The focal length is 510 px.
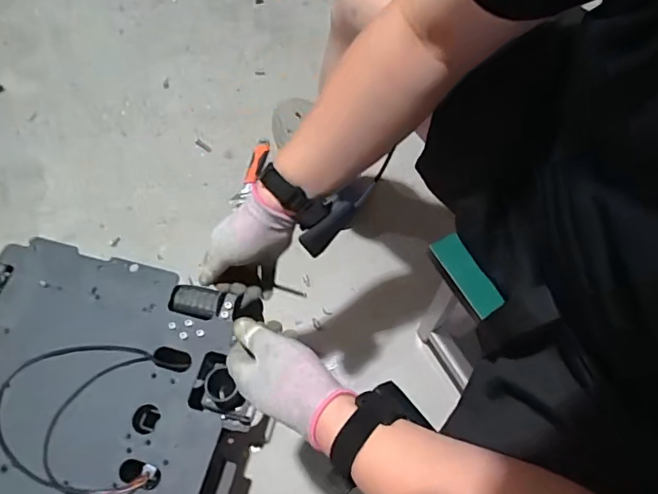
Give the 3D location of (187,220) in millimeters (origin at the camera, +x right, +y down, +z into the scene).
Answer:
(-285, -54, 1024)

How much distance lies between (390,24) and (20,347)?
0.687 m

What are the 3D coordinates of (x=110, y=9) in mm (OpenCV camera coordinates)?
(-538, -585, 1251)

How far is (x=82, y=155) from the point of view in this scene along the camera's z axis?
109.4 cm

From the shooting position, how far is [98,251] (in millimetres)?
1001

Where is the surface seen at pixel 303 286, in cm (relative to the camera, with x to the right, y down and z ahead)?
(-4.8, 7.4, 96.4)

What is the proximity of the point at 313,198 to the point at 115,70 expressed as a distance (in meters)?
0.852

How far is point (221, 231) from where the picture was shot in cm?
57.2

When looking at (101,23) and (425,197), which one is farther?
(101,23)

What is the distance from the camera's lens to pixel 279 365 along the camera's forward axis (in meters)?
0.427

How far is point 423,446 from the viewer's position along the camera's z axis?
1.230ft

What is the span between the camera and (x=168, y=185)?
3.507 feet

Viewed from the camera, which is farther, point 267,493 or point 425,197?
point 425,197

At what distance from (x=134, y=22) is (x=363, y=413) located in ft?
3.901

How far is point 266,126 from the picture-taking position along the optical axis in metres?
1.114

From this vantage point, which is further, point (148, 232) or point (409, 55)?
point (148, 232)

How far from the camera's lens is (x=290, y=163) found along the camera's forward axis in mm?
519

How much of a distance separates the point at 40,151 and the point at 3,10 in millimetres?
466

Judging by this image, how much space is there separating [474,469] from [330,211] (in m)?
0.290

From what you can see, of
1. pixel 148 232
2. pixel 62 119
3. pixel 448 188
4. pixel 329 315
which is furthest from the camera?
pixel 62 119

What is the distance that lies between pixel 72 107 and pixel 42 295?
55.1 cm

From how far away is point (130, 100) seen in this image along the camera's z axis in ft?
3.731

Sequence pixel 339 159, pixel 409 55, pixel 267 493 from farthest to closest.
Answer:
pixel 267 493
pixel 339 159
pixel 409 55
